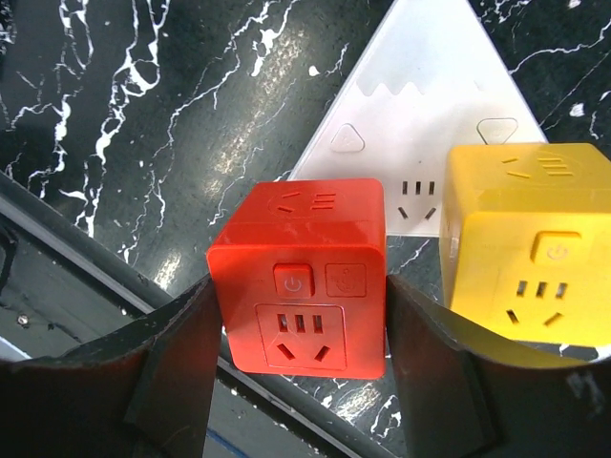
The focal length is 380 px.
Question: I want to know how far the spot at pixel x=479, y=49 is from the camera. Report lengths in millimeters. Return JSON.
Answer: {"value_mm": 146}

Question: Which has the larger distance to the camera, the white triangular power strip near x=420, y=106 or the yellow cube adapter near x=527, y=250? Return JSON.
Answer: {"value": "white triangular power strip"}

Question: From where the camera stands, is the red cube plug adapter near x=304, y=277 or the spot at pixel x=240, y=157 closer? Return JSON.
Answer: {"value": "red cube plug adapter near x=304, y=277"}

